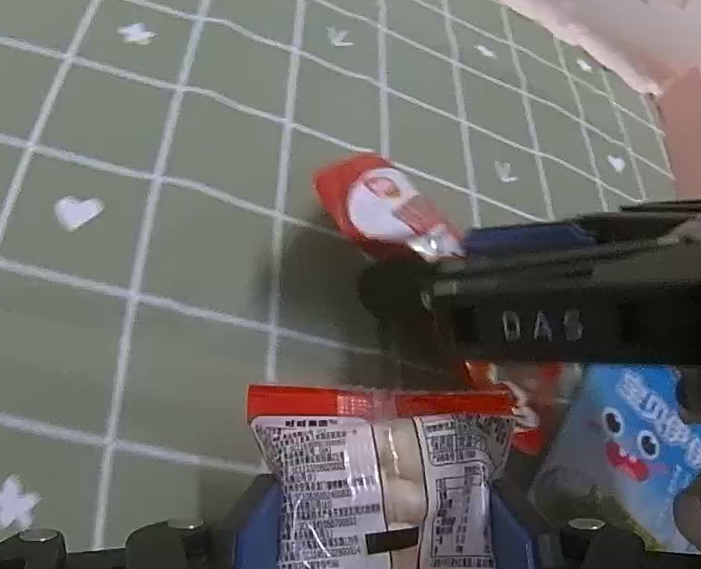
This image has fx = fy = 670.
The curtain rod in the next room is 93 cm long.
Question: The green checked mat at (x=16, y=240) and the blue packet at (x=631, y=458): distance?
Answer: Measured in 3D, the distance from the green checked mat at (x=16, y=240) to the blue packet at (x=631, y=458) is 249 millimeters.

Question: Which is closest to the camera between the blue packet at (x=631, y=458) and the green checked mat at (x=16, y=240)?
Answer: Of the blue packet at (x=631, y=458) and the green checked mat at (x=16, y=240), the one in front from the camera's view is the green checked mat.

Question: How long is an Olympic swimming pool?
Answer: 50 metres

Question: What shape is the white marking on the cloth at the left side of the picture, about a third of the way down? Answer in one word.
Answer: Heart

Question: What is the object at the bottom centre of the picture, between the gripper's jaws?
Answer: It is a packaged snack in a clear wrapper with a red top edge and printed labels.

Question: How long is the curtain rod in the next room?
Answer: 93 cm

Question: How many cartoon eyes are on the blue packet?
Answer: There are two cartoon eyes on the blue packet.

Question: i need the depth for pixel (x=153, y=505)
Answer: Pixel (x=153, y=505) appears at a camera distance of 179 millimeters.

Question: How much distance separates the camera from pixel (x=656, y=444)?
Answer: From the lens, pixel (x=656, y=444) is about 271 millimeters away.

